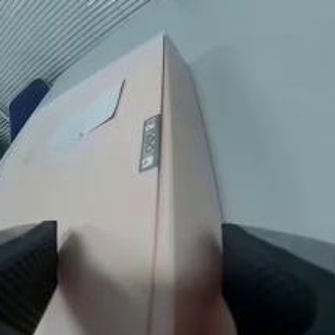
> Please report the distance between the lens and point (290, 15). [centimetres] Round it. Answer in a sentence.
In this image, the depth of point (290, 15) is roughly 21 centimetres.
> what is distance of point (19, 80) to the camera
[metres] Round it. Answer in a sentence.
Point (19, 80) sits 0.95 metres from the camera.
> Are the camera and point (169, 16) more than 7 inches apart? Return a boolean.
True
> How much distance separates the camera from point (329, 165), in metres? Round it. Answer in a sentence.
The depth of point (329, 165) is 0.13 metres.
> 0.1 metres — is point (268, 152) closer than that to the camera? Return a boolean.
False
